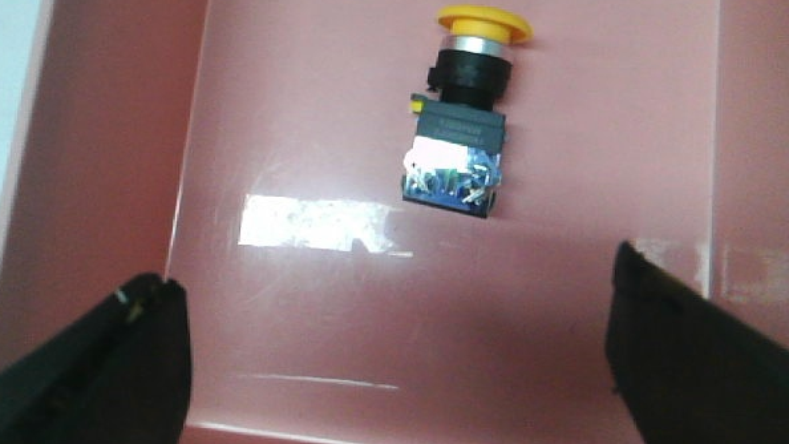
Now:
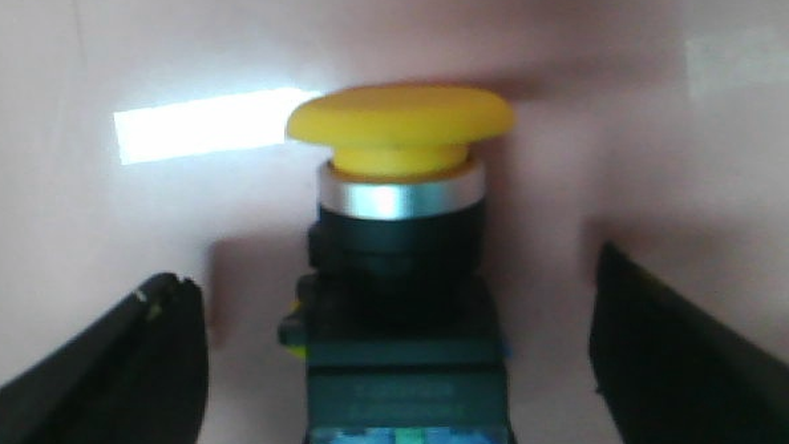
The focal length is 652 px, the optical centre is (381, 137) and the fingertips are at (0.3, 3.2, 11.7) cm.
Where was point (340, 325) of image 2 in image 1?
[438, 97]
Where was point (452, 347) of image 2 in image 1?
[485, 114]
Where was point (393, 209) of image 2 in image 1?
[475, 48]
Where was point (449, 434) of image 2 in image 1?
[474, 152]
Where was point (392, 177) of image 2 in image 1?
[478, 35]
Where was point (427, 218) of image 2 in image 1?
[488, 55]
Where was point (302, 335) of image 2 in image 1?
[421, 98]
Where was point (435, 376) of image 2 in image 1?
[475, 124]
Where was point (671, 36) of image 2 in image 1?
[609, 33]
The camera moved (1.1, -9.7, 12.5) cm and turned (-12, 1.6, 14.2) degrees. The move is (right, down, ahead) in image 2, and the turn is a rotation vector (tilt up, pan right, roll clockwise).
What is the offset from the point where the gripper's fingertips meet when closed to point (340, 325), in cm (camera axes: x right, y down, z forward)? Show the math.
Same point in image 1: (438, 97)
Lens distortion: small
Without the rotation = (438, 97) rotated by (12, -1.6, -14.2) degrees = (392, -54)
Disparity in y = -54 - 325 = -379 px
Pixels from centre = -54 - 137 = -191 px
Depth = (focal length · move down - pixels from centre · move ahead) / disparity = (652 · (-9.7) - (-191) · 12.5) / (-379) = (-6324.4 - (-2387.5)) / (-379) = -3936.9 / (-379) = 10.4 cm
Right of the camera = (x - centre x) · depth / focal length = (340 - 381) · 10.4 / 652 = -0.7 cm
Down from the camera = (y - centre y) · depth / focal length = (325 - 137) · 10.4 / 652 = 3.0 cm
Offset = (right, down, depth) - fingertips = (-0.7, 3.0, 10.4) - (0.3, 3.2, 11.7) = (-1.0, -0.2, -1.3) cm
Is that point where the fingertips would close? yes
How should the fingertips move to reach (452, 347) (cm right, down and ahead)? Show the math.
Same point in image 1: (485, 114)
Lens distortion: small
Without the rotation = (485, 114) rotated by (12, -1.6, -14.2) degrees = (443, -48)
Disparity in y = -48 - 347 = -395 px
Pixels from centre = -48 - 137 = -185 px
Depth = (focal length · move down - pixels from centre · move ahead) / disparity = (652 · (-9.7) - (-185) · 12.5) / (-395) = (-6324.4 - (-2312.5)) / (-395) = -4011.9 / (-395) = 10.2 cm
Right of the camera = (x - centre x) · depth / focal length = (452 - 381) · 10.2 / 652 = 1.1 cm
Down from the camera = (y - centre y) · depth / focal length = (347 - 137) · 10.2 / 652 = 3.3 cm
Offset = (right, down, depth) - fingertips = (1.1, 3.3, 10.2) - (0.3, 3.2, 11.7) = (0.8, 0.1, -1.5) cm
Is that point where the fingertips would close? yes
